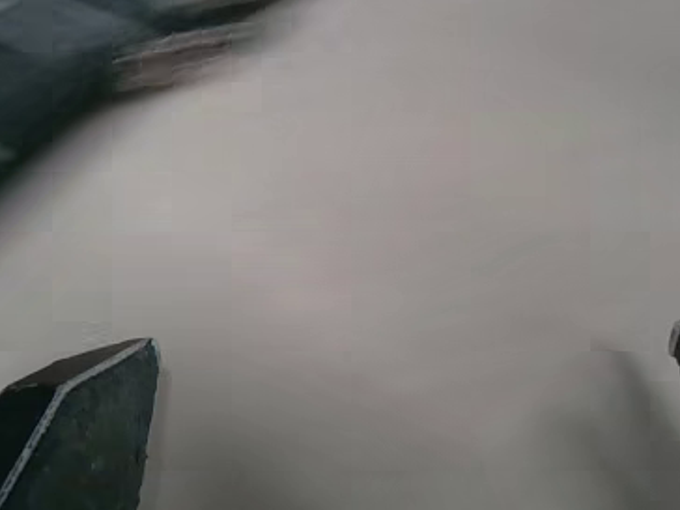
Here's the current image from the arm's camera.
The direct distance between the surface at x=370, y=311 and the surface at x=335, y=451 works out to 1.0 in.
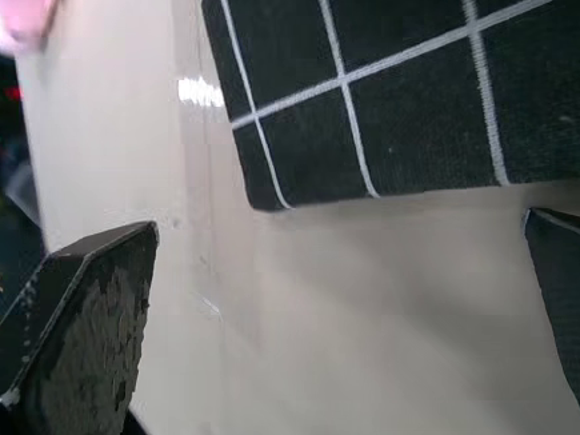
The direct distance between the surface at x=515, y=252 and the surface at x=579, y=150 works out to 1.1 in.
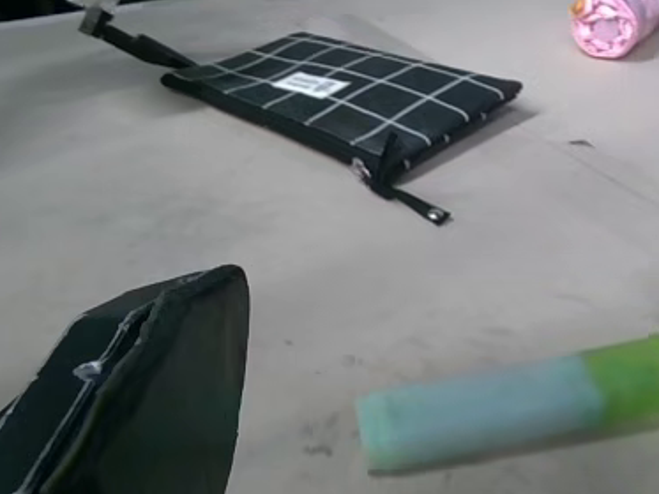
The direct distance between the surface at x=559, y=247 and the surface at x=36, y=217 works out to 10.0 in.
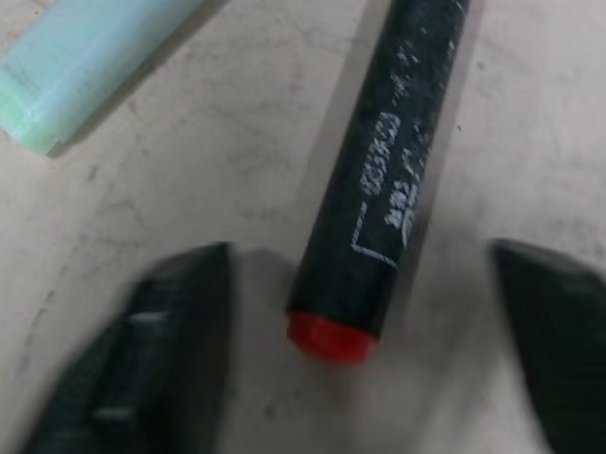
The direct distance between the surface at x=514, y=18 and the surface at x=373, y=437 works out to 4.0 in.
